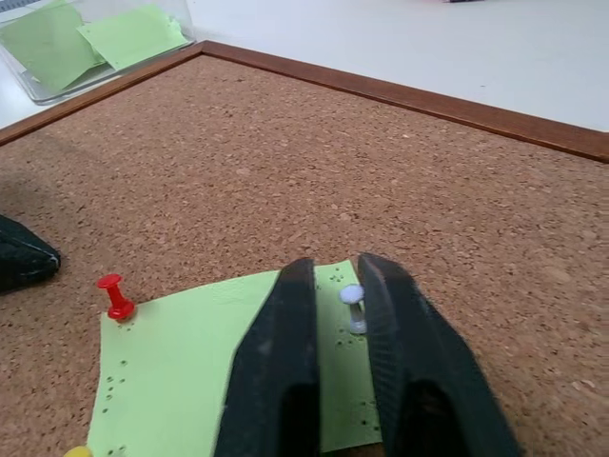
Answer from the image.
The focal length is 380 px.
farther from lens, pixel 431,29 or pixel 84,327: Pixel 431,29
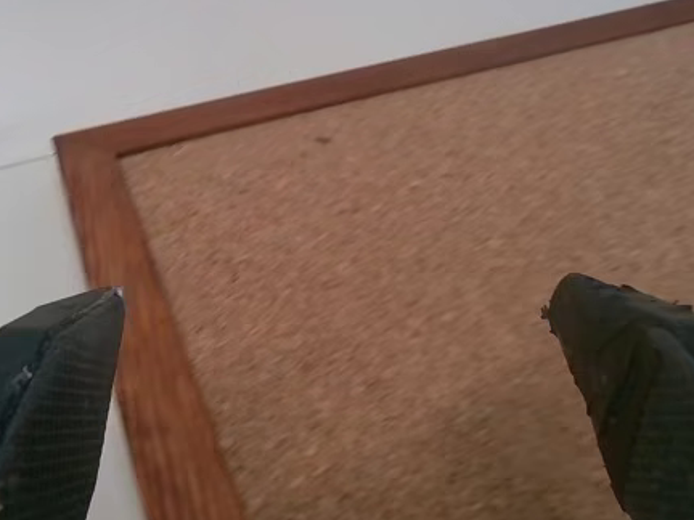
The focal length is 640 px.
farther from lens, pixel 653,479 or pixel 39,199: Pixel 39,199
